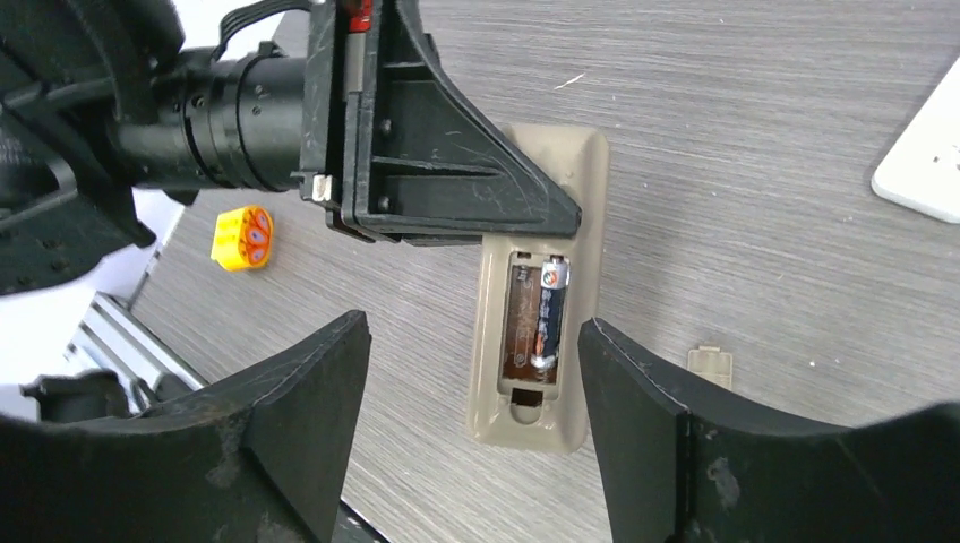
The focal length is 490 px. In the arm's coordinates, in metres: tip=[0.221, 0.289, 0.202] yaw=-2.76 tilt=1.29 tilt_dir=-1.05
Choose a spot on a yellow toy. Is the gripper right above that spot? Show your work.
Yellow toy: at (245, 225)
Spot straight below the gripper: (529, 356)
Gap right in the image ≈ -0.328 m
Gap up in the image ≈ 0.177 m
Image right, in the arm's axes = (cos(yaw), sin(yaw)) = (cos(-2.76), sin(-2.76)) = (-0.928, -0.372)
Image up, in the arm's axes = (-sin(yaw), cos(yaw)) = (0.372, -0.928)
Move = gap right × image right + gap up × image up = -0.328 × (-0.928, -0.372) + 0.177 × (0.372, -0.928) = (0.370, -0.042) m
Target = tip + move = (0.221, 0.289) + (0.370, -0.042) = (0.591, 0.247) m
Length of the move = √(0.370² + (-0.042)²) = 0.372 m
Lined up (within 0.02 m)? 0.372 ≥ 0.02, so no
